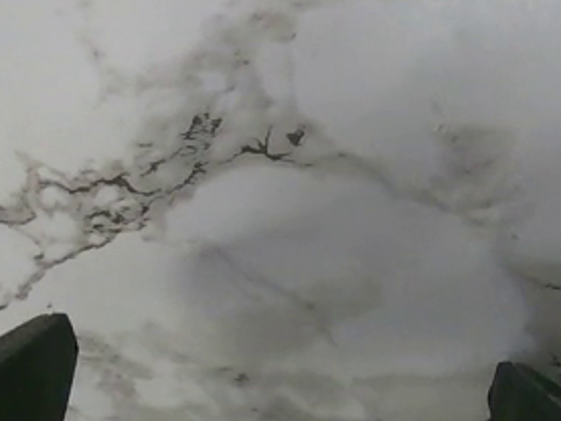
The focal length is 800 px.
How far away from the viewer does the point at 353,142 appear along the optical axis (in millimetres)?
149

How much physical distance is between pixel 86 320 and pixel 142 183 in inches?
1.83

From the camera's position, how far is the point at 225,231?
171 millimetres

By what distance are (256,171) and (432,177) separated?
0.037 m

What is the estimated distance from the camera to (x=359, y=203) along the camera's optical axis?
153 mm

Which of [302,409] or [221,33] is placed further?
[302,409]

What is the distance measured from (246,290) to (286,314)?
0.011 meters

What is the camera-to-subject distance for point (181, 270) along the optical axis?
181mm

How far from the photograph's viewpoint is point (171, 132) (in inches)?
6.66

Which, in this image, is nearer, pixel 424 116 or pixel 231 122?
pixel 424 116

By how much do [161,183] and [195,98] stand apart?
0.022m

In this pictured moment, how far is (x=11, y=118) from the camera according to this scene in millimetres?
191

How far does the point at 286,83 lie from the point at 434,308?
51 mm

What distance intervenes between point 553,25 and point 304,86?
4.6 cm

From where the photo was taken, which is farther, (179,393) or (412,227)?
(179,393)

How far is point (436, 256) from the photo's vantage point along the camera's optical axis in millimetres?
148

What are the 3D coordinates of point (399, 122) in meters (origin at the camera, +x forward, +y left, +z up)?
(0.143, -0.021, 0.015)

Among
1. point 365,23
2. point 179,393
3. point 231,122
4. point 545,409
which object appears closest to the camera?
point 545,409

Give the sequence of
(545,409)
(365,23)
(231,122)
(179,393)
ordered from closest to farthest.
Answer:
1. (545,409)
2. (365,23)
3. (231,122)
4. (179,393)

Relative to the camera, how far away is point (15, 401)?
127 mm

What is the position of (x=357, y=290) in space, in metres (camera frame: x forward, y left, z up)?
(0.159, -0.016, -0.016)

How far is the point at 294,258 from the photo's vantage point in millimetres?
164

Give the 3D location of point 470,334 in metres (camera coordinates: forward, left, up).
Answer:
(0.150, -0.037, -0.024)
